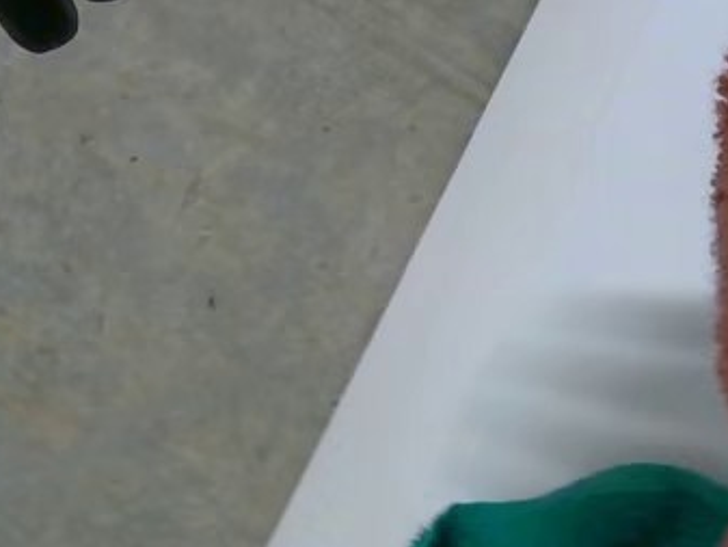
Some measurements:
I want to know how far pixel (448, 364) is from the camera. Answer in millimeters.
Roughly 416 mm.

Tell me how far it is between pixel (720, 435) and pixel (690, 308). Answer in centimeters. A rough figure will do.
Somewhere around 5 cm.

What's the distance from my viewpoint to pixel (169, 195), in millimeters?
Estimated at 512 mm.

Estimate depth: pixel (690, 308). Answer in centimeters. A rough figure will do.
Estimated at 27 cm.

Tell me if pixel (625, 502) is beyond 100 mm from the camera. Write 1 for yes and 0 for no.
1

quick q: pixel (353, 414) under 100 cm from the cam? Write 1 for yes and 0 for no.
1

